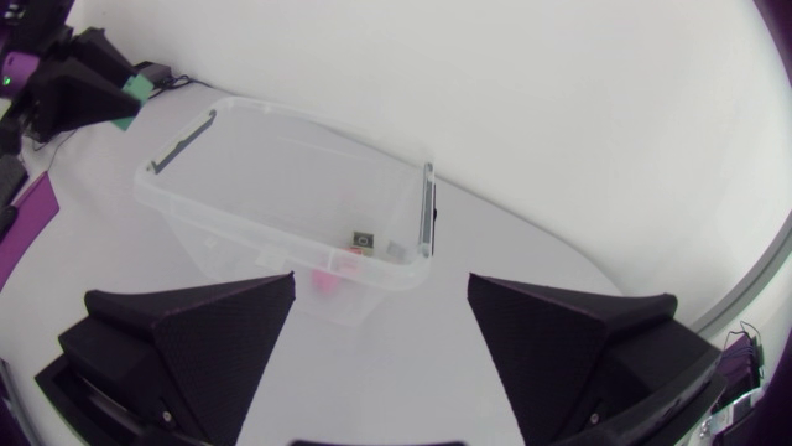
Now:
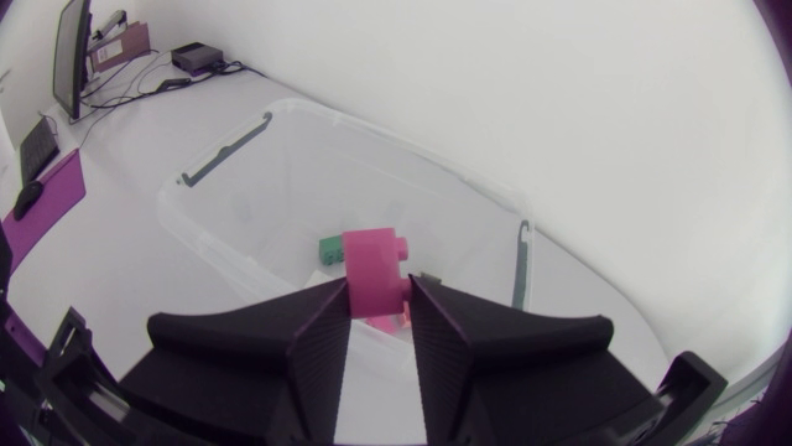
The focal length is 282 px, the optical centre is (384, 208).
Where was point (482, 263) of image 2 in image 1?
[402, 212]
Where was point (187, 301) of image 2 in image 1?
[160, 284]
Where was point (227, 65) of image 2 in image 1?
[175, 79]
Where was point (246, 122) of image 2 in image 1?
[196, 119]
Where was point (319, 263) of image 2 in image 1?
hidden
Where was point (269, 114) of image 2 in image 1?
[213, 111]
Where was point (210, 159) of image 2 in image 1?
[171, 150]
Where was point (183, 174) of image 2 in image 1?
[152, 161]
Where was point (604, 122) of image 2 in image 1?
[513, 84]
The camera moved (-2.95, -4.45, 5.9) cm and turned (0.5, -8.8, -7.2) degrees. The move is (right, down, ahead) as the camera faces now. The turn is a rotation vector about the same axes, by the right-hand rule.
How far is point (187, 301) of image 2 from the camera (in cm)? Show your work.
Match in image 1: (160, 284)
Lens distortion: too large to triangulate
Depth ~ 27.0 cm
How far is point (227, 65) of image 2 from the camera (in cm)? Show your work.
Match in image 1: (175, 79)
Lens distortion: too large to triangulate
Depth ~ 68.1 cm
